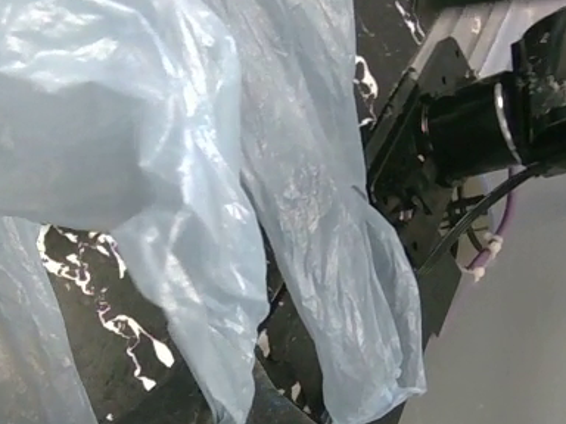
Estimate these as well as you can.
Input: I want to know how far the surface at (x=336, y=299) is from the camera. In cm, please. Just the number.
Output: 30.9
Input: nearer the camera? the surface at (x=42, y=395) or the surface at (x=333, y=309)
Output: surface at (x=42, y=395)
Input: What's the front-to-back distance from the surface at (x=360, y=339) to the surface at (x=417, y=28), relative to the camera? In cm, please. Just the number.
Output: 18.8
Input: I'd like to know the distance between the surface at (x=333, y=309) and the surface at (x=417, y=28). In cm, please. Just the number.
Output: 27.5
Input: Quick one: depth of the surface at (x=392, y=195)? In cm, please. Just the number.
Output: 41.2
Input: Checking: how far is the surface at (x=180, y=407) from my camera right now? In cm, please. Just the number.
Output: 9.4
